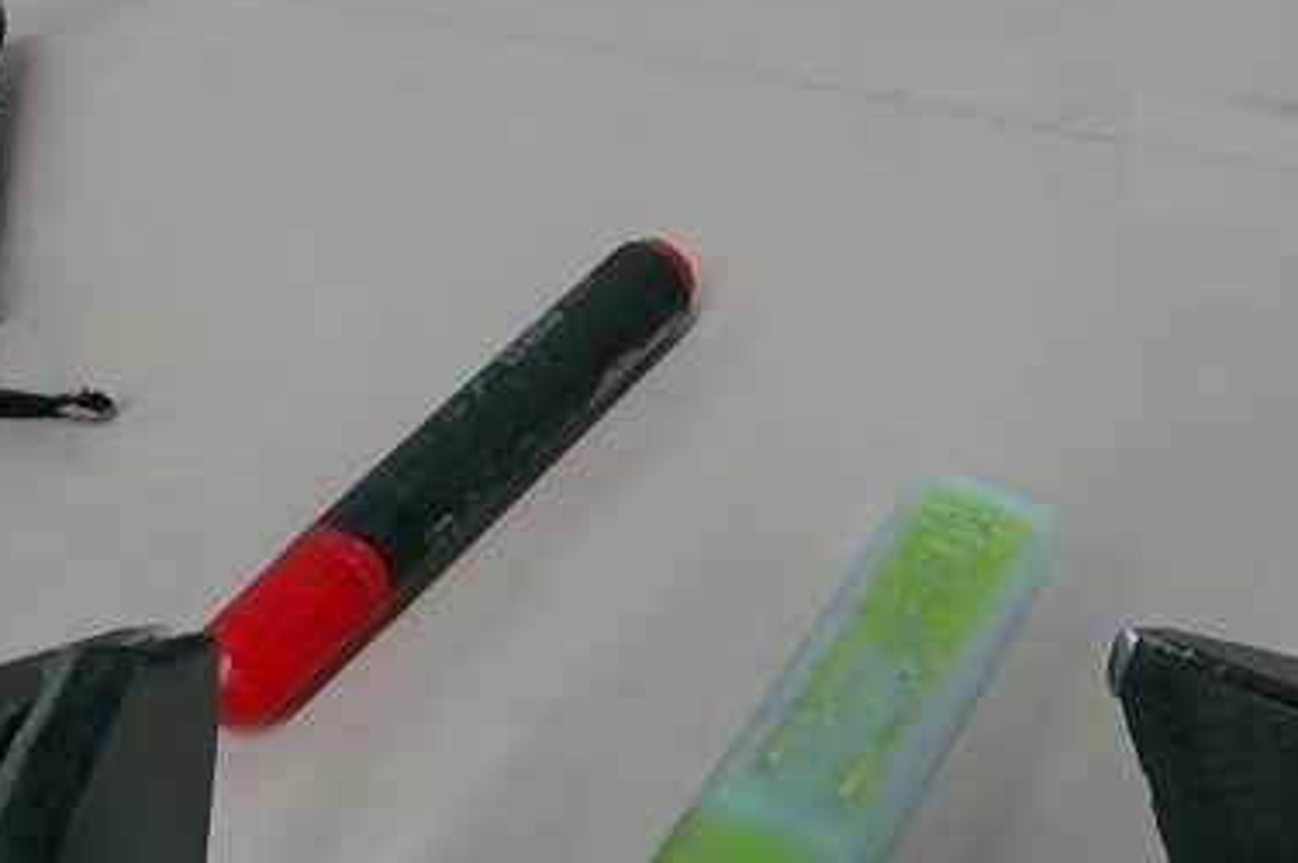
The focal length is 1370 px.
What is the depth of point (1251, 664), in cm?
8.7
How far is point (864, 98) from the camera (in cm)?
30.7
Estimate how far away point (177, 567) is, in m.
0.220
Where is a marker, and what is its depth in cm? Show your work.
Location: (453, 485)
Edge pixels: (404, 440), (488, 527)
Size in pixels = √((488 − 404)² + (527 − 440)²) = 121 px
Actual size ≈ 1.9 cm
Depth = focal length × actual size / size in pixels = 1370 × 1.9 / 121 = 21.5 cm
